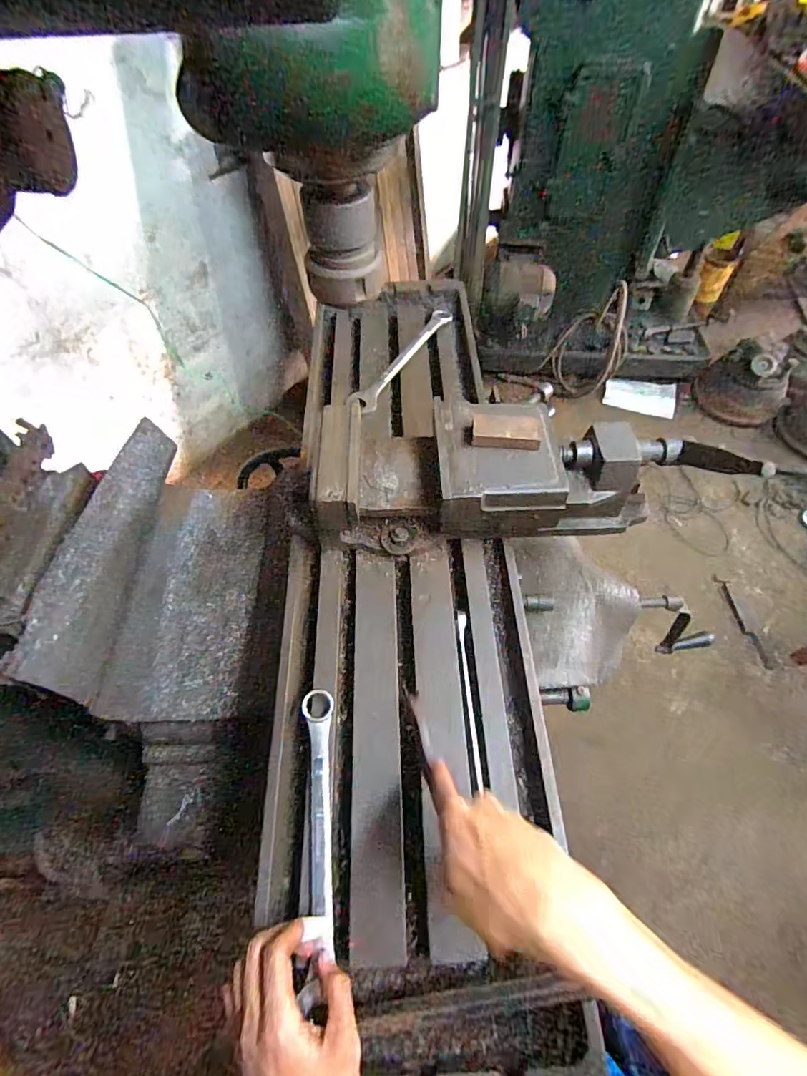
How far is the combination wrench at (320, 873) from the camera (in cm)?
43.5
